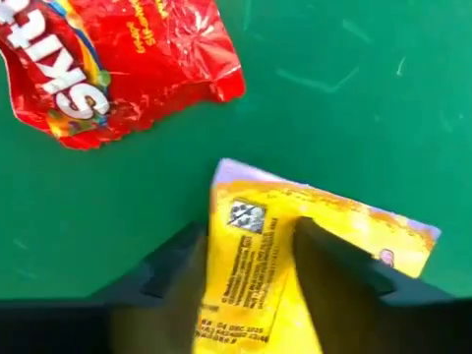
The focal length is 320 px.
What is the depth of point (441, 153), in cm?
9.9
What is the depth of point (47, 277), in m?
0.116
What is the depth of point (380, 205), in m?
0.104
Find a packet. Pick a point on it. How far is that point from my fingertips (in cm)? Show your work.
Where the fingertips would meet: at (254, 231), depth ≈ 10.9 cm
Packet: at (115, 62), depth ≈ 8.5 cm
Forward = object depth - fingertip depth = 8.5 - 10.9 = -2.4 cm
Right of the fingertips ≈ -3.9 cm
Down from the fingertips ≈ -4.9 cm
Distance = √(forward² + right² + down²) = √((-2.4)² + (-3.9)² + (-4.9)²) = 6.7 cm
